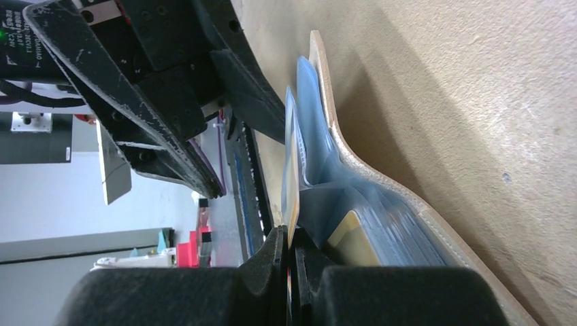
Taking the spot at (472, 153) as the reference, how far behind it is the spot at (407, 140) in depth? [mm] Return JSON.
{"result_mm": 28}
Which is closer: the spot at (251, 160), the spot at (11, 171)? Return JSON.
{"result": "spot at (251, 160)"}
Which is farther from the spot the photo was taken from, the spot at (248, 75) or the spot at (427, 128)? Return JSON.
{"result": "spot at (248, 75)"}
